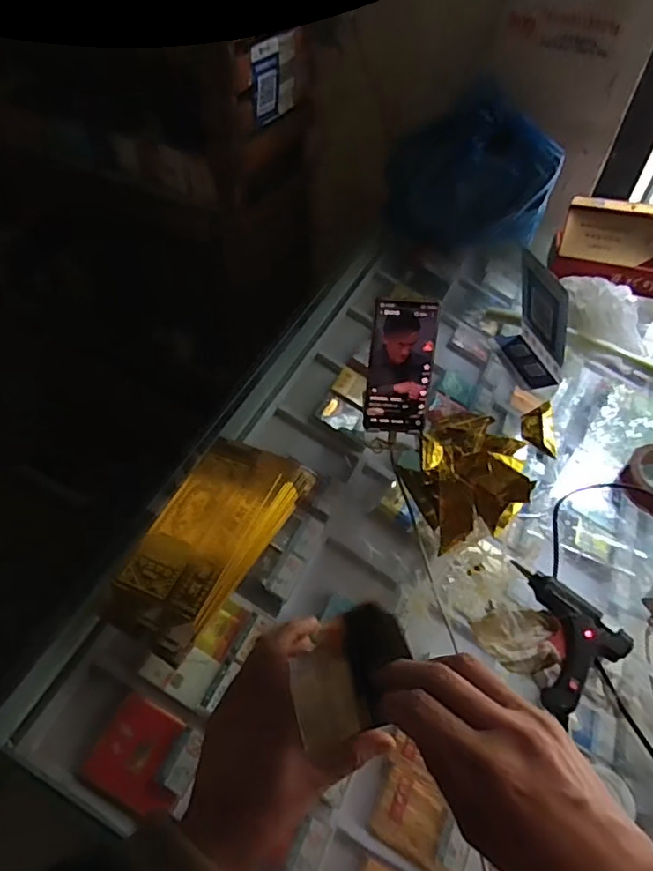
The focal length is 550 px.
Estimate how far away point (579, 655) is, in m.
0.512
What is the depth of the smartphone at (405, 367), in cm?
65.6
